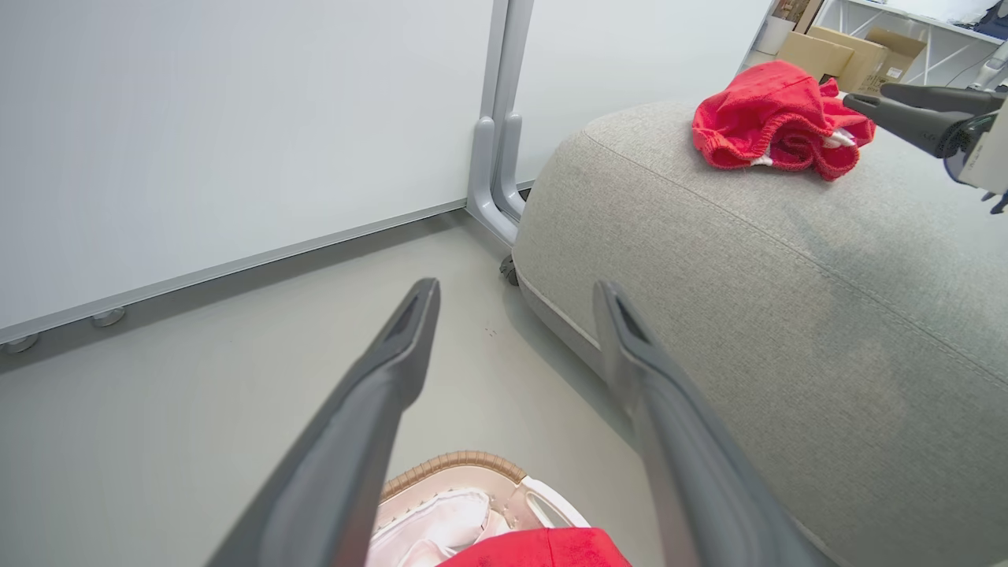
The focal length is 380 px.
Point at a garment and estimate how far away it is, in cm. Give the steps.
Location: (775, 123)
Opposite edges: (779, 167), (790, 64)
Size in pixels = √((790 − 779)² + (167 − 64)²) = 104 px
True size ≈ 9.9 cm
Depth = focal length × true size ÷ size in pixels = 380 × 9.9 ÷ 104 = 36.2 cm
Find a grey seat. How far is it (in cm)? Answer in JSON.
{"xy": [817, 288], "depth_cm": 30.0}
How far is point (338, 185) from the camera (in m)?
0.55
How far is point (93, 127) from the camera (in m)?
0.34
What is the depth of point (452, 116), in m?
0.61
